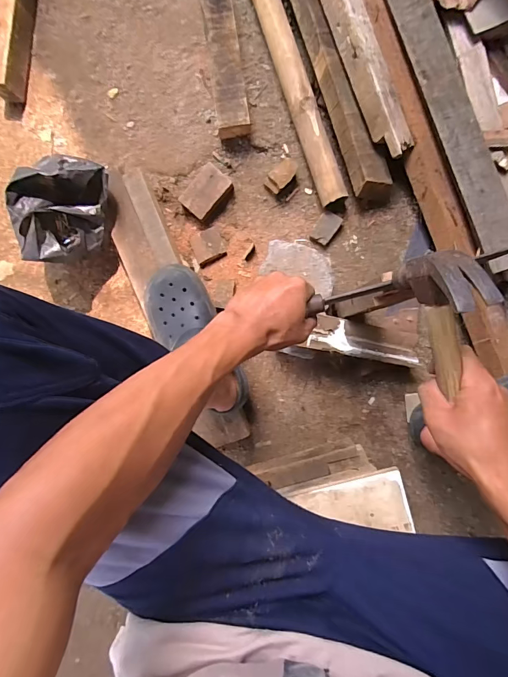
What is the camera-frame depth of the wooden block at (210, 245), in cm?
77.3
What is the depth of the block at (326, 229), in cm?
73.9
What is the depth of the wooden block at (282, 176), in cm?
73.4
